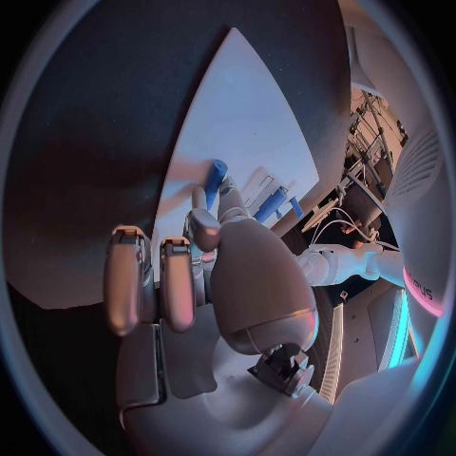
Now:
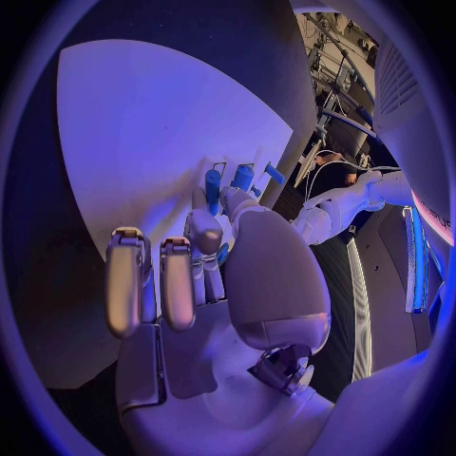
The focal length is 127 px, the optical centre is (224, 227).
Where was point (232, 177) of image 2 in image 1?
[271, 192]
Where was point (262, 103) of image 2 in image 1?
[307, 149]
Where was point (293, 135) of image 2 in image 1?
[318, 183]
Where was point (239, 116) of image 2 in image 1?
[292, 151]
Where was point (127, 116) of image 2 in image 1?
[242, 109]
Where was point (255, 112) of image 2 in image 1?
[301, 153]
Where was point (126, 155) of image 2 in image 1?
[228, 132]
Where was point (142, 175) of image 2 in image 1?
[227, 152]
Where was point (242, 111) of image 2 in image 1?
[294, 149]
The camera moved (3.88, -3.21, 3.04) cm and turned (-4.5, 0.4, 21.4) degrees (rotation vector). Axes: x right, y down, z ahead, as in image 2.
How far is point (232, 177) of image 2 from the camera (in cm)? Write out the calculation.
In image 1: (271, 192)
Lens distortion: too large to triangulate
Depth ≈ 14.7 cm
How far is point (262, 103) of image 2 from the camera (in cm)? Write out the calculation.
In image 1: (307, 149)
Lens distortion: too large to triangulate
Depth ≈ 12.9 cm
